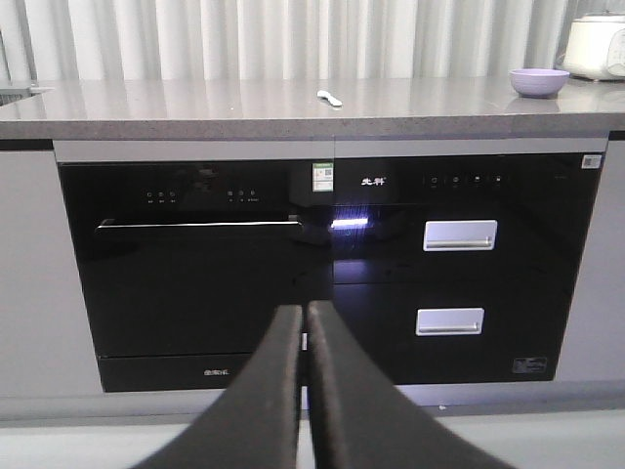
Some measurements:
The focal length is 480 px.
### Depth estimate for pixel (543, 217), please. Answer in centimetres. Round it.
110

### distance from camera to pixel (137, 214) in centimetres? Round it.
106

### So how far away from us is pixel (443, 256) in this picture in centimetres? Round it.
113

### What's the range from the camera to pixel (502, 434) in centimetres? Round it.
126

